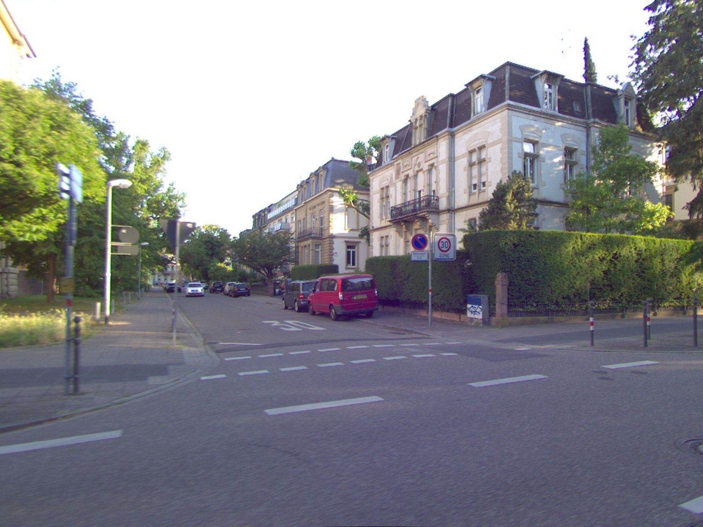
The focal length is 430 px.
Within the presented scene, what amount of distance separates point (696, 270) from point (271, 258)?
39.7m

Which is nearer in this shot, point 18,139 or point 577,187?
point 18,139

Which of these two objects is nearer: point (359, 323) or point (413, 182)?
point (359, 323)

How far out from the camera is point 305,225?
53.1 meters

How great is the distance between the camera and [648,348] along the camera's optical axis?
30.7 ft

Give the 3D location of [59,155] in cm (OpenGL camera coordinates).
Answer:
(-655, 234, -1016)

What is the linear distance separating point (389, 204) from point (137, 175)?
43992 mm

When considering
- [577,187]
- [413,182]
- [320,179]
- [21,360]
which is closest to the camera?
[21,360]

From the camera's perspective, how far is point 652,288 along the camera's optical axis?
17.8 m

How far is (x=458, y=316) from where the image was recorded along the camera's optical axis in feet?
53.4

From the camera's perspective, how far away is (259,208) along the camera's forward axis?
78.1m

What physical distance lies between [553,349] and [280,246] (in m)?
45.3

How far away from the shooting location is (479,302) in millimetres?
14739

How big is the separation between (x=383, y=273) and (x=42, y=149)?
1389cm

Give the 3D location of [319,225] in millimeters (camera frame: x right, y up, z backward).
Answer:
(-3585, 4145, -49059)

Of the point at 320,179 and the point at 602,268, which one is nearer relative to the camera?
the point at 602,268

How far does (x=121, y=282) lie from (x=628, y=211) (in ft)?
118

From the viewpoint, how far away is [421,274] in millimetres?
17577

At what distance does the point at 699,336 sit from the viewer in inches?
441

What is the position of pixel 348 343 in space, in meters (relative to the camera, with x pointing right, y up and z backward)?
(-0.07, -1.93, -10.82)

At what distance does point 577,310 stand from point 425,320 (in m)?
5.77

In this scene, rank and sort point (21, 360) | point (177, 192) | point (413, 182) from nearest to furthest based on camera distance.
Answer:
point (21, 360) < point (413, 182) < point (177, 192)

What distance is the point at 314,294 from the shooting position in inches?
809
